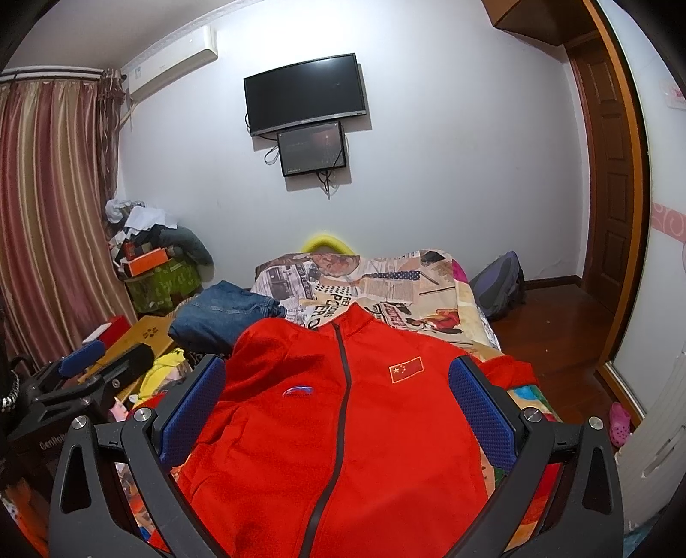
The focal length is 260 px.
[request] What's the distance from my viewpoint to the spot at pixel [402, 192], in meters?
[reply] around 1.52m
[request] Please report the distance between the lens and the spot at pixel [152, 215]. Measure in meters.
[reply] around 1.44m
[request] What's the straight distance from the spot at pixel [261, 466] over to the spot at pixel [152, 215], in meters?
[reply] around 1.78m
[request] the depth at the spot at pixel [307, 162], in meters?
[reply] around 1.44m
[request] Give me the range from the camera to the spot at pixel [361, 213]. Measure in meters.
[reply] around 1.61m
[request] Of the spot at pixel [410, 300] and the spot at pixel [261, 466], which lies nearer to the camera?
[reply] the spot at pixel [261, 466]
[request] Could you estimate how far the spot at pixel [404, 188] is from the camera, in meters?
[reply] around 1.51m
